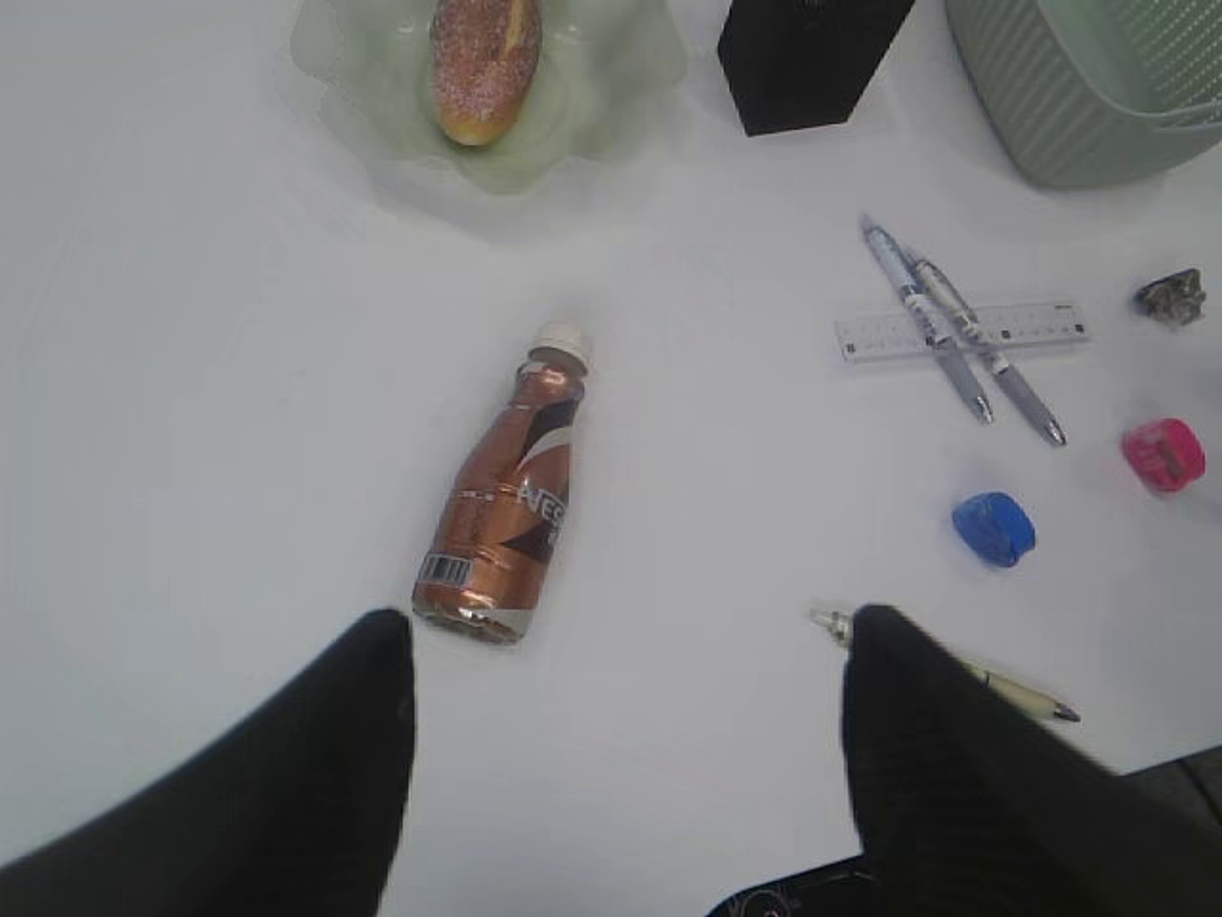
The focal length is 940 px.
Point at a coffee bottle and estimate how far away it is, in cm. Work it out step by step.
Pixel: (510, 518)
Endpoints: (463, 466), (568, 502)
Span in the image = √((568 − 463)² + (502 − 466)²) = 111 px
True span ≈ 5.4 cm
Distance = focal length × true span / span in the image = 940 × 5.4 / 111 = 45.7 cm
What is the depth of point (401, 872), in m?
0.43
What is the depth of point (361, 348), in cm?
51.7
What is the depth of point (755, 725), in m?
0.48
